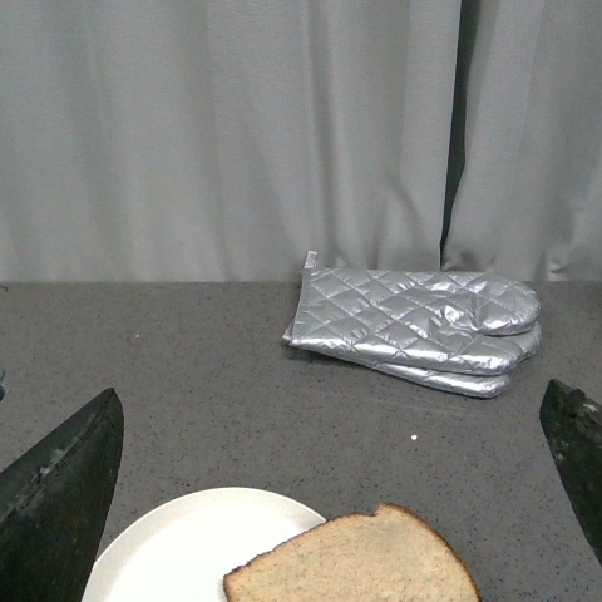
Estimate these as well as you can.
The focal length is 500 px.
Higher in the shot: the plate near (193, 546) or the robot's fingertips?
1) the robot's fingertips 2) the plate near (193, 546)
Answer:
1)
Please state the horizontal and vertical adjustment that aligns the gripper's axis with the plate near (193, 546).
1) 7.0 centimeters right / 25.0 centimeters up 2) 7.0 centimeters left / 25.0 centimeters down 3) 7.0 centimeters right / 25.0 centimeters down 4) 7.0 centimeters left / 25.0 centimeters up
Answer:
2)
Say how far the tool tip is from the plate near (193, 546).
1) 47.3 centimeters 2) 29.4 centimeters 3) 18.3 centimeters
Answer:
2)
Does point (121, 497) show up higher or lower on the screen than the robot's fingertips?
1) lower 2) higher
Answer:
1)
